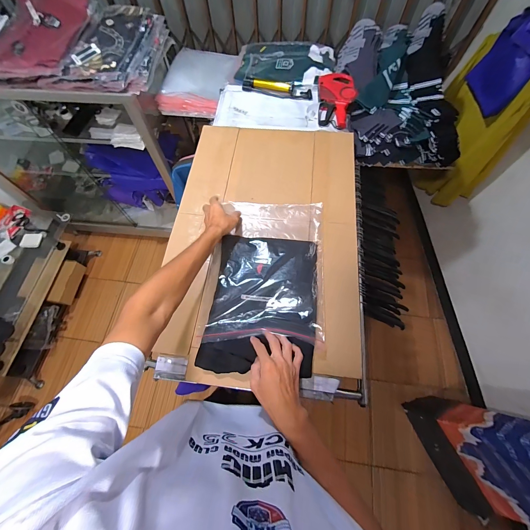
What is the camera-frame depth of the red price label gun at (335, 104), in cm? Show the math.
Edges: (337, 73), (338, 129)
Physical size parallel to the image plane ≈ 19.3 cm
Size in the image = √((338 − 337)² + (129 − 73)²) = 56 px
Focal length ≈ 250 px
Distance from the camera = focal length × physical size ÷ size in the image = 250 × 19.3 ÷ 56 = 86.2 cm
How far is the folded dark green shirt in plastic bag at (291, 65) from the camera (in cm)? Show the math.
Edges: (239, 63), (335, 60)
Physical size parallel to the image plane ≈ 37.5 cm
Size in the image = √((335 − 239)² + (63 − 60)²) = 96 px
Distance from the camera = focal length × physical size ÷ size in the image = 250 × 37.5 ÷ 96 = 97.7 cm
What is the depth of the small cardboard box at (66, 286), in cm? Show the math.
Edges: (77, 262), (57, 304)
Physical size parallel to the image plane ≈ 27.9 cm
Size in the image = √((77 − 57)² + (304 − 262)²) = 47 px
Distance from the camera = focal length × physical size ÷ size in the image = 250 × 27.9 ÷ 47 = 148.4 cm
